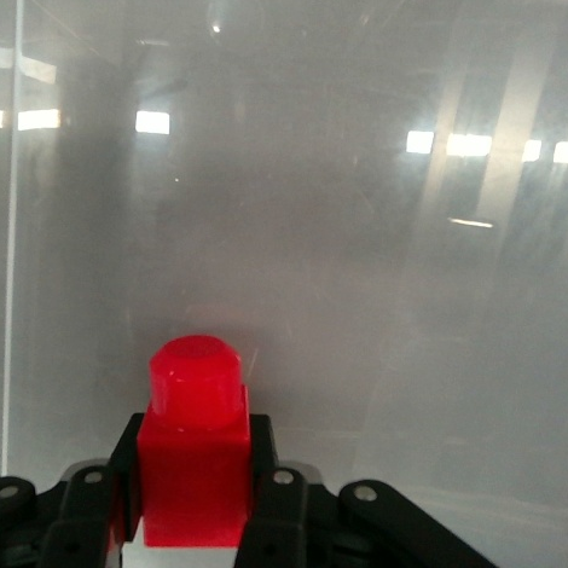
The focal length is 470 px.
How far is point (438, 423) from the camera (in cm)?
15.1
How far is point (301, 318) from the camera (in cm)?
14.7
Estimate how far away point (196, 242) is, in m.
0.145
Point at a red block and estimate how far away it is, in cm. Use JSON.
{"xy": [193, 383], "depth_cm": 12.6}
